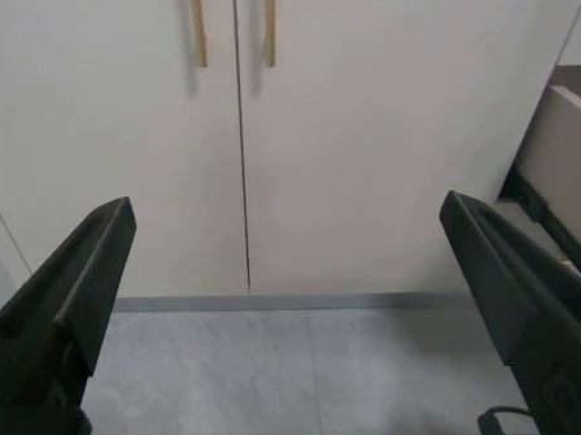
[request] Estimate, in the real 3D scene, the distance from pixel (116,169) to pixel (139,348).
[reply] Approx. 42.0 cm.
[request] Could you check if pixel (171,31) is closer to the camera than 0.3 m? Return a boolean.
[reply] False
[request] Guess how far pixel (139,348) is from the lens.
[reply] Approx. 82.5 cm.
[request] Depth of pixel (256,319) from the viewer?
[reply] Approx. 89.4 cm.
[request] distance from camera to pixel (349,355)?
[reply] Approx. 84.8 cm.
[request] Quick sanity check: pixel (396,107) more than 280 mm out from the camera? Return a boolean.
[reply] True
